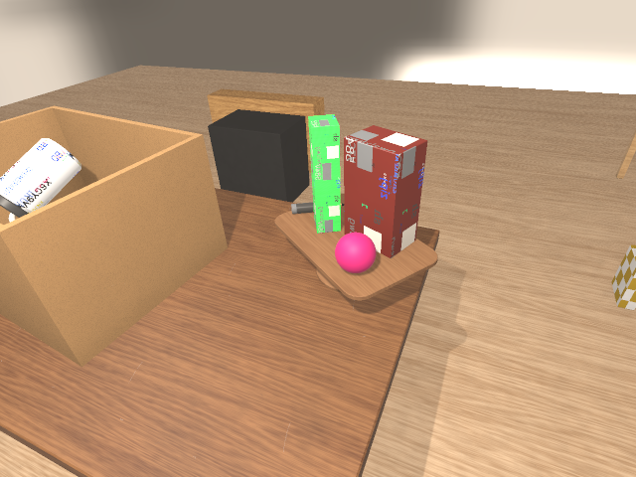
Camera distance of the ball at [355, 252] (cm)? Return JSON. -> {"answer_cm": 51.7}
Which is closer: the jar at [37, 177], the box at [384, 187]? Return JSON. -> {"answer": "box"}
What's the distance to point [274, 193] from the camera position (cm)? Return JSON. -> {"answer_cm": 238.4}
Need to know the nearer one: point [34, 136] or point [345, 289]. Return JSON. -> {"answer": "point [345, 289]"}
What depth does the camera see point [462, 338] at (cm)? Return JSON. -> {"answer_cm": 154.2}
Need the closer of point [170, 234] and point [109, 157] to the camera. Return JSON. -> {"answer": "point [170, 234]"}
